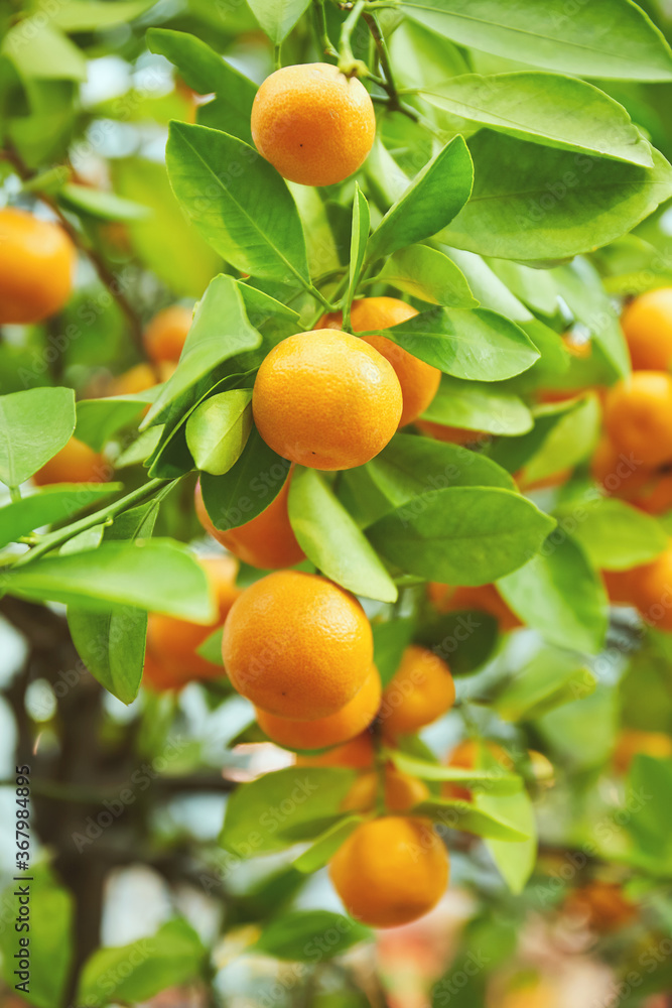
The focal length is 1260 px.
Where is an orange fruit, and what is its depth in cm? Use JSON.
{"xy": [296, 645], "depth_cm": 34.5}
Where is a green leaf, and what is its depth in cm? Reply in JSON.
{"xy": [546, 113], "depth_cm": 34.0}
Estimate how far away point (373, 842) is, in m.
0.423
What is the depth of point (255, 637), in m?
0.351
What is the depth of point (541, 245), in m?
0.342
